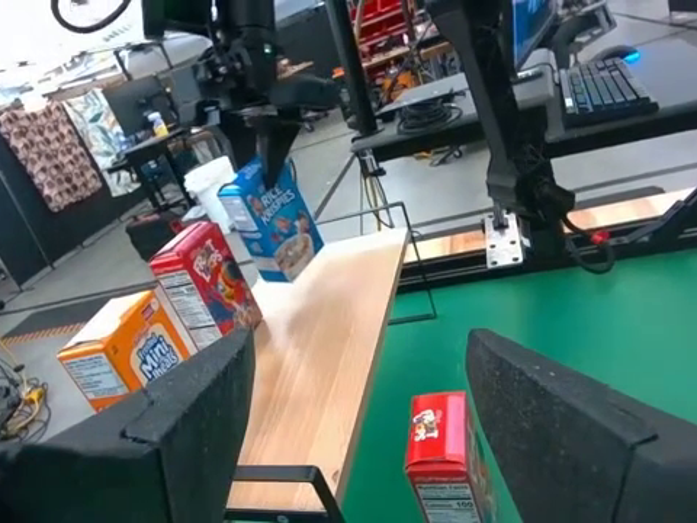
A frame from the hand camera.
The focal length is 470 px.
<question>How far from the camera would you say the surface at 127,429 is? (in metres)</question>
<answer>0.06 m.</answer>
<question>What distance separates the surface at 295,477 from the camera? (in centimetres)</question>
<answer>27 cm.</answer>
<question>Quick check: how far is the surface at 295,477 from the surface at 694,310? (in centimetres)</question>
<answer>49 cm.</answer>
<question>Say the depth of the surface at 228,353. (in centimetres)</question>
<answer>9 cm.</answer>
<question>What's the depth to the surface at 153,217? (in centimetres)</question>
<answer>388 cm.</answer>
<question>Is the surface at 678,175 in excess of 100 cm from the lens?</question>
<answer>Yep.</answer>
